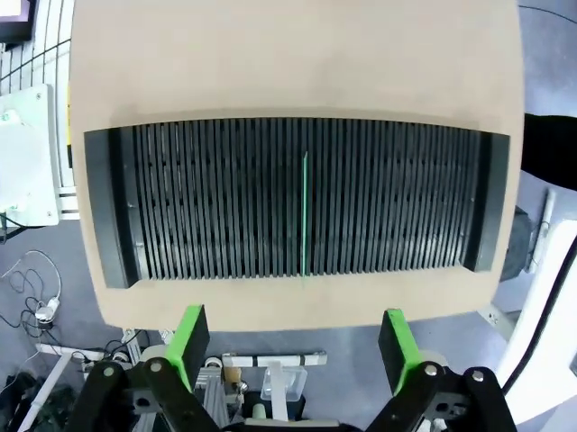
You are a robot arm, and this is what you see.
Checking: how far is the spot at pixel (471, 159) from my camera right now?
0.346 metres.
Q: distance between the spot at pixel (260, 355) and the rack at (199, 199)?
1.378 metres.
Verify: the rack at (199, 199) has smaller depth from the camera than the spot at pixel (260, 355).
Yep.
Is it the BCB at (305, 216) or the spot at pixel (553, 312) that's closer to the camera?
The BCB at (305, 216).
